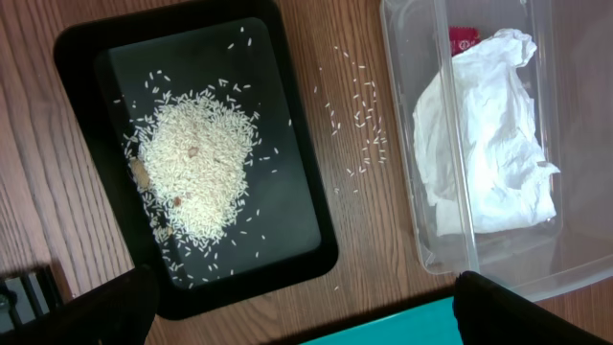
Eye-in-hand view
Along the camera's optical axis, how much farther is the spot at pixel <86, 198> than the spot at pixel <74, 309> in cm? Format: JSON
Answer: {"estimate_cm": 23.7}
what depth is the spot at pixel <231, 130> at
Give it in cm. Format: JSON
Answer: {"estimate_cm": 31.1}
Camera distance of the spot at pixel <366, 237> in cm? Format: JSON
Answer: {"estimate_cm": 35.5}
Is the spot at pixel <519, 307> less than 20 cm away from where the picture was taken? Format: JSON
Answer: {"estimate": true}
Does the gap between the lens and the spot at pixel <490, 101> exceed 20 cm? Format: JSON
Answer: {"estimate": true}
